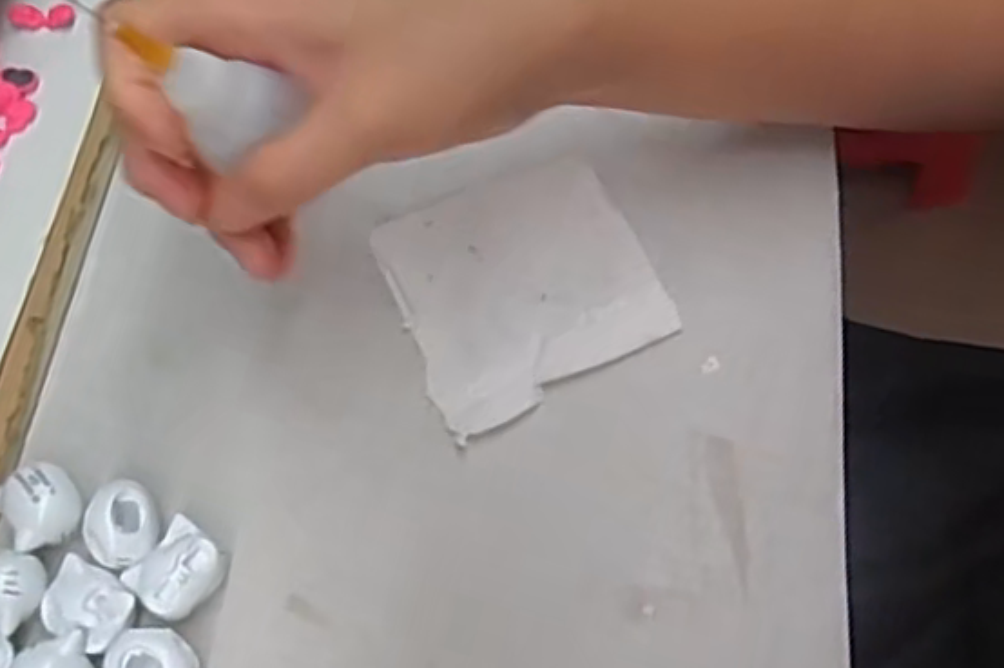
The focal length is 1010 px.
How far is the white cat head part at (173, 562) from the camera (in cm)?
29.3
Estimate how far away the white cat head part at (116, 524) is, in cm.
29.8
